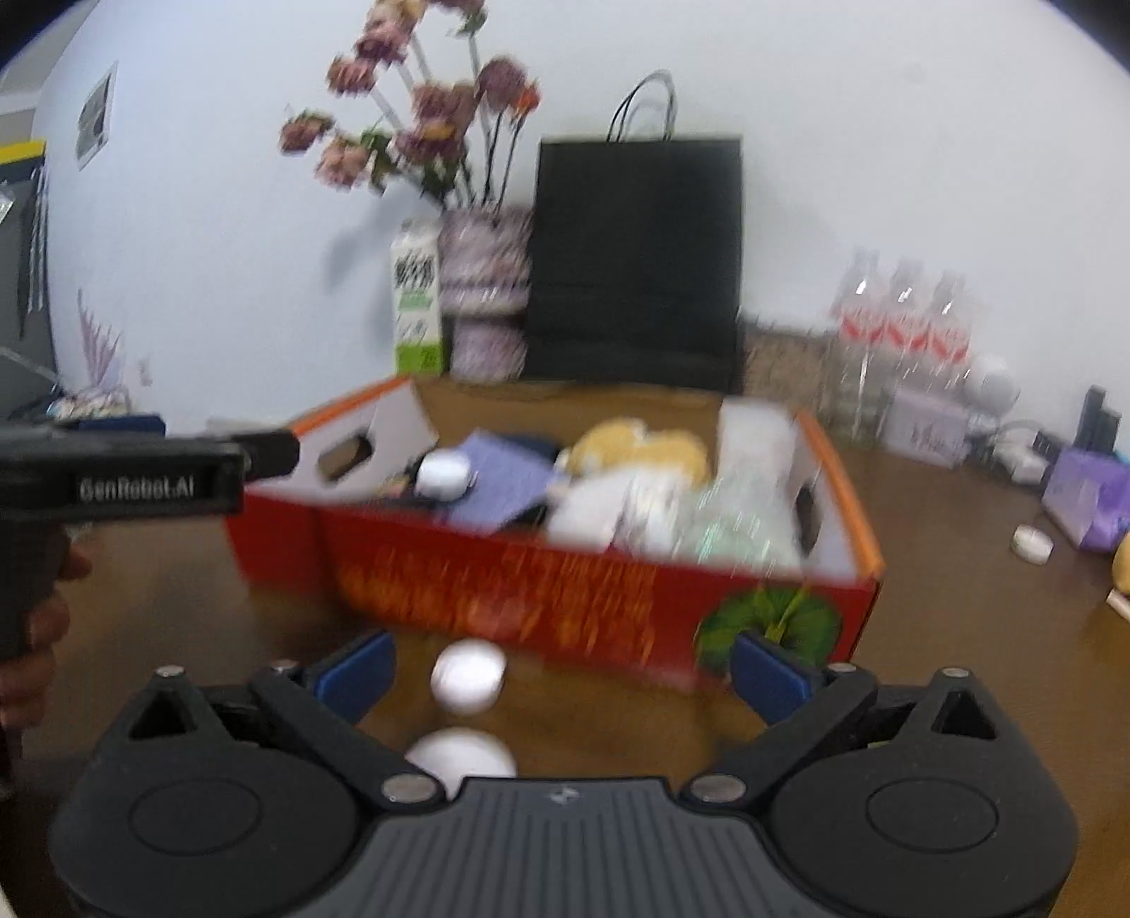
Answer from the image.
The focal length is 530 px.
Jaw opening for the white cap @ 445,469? About 3.2 cm across.
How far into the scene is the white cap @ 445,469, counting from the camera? 30.3 cm from the camera.
